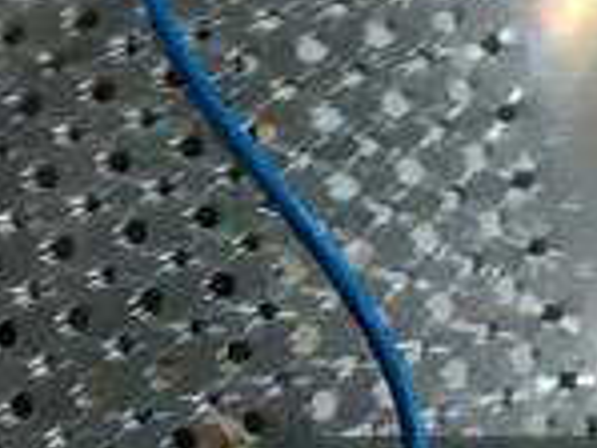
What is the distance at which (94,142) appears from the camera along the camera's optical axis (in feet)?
1.128

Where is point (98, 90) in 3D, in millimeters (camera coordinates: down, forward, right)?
(-37, 350, -55)

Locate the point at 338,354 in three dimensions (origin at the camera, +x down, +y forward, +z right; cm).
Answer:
(3.7, 33.9, 1.1)

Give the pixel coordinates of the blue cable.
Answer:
(242, 150)

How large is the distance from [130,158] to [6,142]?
0.110ft

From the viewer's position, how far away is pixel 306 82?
1.139ft

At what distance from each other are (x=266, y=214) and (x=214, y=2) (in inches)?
2.39

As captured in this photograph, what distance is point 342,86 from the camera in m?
0.346

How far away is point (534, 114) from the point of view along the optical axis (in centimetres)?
34.7

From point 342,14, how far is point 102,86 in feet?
0.231

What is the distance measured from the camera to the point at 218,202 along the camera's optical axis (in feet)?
1.123

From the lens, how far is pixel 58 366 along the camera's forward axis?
1.109 feet

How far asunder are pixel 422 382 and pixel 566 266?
0.054 metres

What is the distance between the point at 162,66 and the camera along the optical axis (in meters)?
0.347

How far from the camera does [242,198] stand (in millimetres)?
343
